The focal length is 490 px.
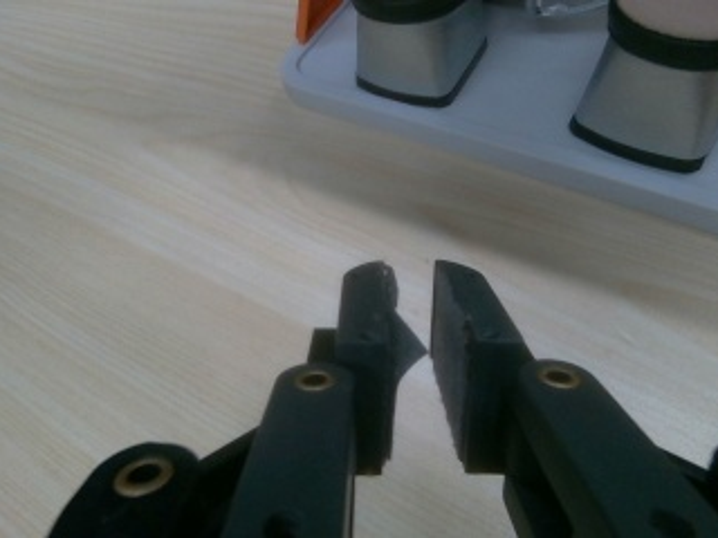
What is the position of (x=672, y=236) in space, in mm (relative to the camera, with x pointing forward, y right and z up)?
(183, 119, 12)

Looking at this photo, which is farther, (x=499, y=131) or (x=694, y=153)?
(x=499, y=131)

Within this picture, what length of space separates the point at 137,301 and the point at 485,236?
151mm

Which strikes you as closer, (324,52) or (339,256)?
(339,256)

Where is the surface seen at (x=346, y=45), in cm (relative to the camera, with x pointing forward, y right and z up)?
(25.7, -0.6, 11.8)

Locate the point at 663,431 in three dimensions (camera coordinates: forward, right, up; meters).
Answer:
(0.153, 0.096, -0.052)

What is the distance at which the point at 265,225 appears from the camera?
0.725 ft

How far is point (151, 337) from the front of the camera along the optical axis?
0.667 ft

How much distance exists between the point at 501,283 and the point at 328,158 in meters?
0.102

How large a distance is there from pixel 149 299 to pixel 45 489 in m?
0.080

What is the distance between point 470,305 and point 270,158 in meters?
0.178

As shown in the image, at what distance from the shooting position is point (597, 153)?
7.59 inches

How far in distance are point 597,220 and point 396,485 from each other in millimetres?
127

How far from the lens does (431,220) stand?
20.6 cm

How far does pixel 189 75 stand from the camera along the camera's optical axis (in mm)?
285

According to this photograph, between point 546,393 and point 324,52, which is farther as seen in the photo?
point 324,52

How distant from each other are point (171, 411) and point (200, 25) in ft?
0.798

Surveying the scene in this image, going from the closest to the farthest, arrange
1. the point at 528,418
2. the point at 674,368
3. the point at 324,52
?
the point at 528,418 < the point at 674,368 < the point at 324,52

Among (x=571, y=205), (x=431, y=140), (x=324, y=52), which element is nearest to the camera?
(x=571, y=205)

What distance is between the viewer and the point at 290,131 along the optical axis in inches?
9.72

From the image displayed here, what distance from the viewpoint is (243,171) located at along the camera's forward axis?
24.0 cm

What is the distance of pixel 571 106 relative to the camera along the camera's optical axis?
208mm

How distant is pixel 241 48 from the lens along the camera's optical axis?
0.288 m
